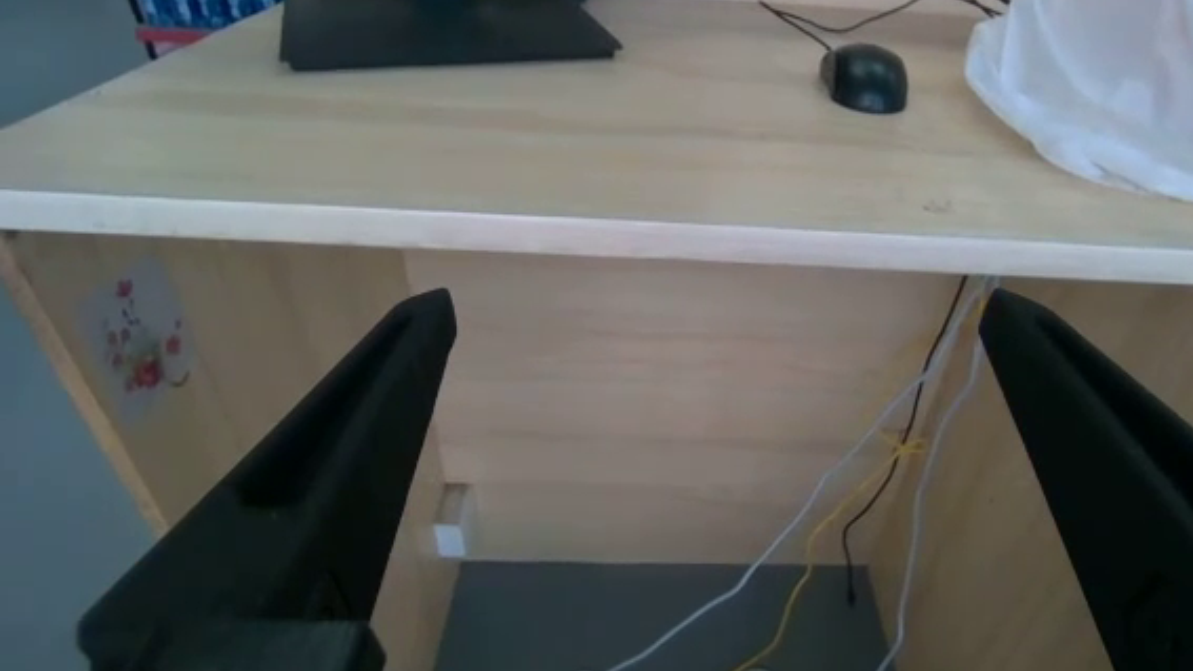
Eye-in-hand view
Does the left half of the photo contain more or less of the white shopping bag at (1143,91) than the right half?
less
From the point of view of a person staring straight into this camera, is the white shopping bag at (1143,91) toward their right or left?
left
If you covered the right half of this photo with your hand, would most of the black mouse still be visible?
no
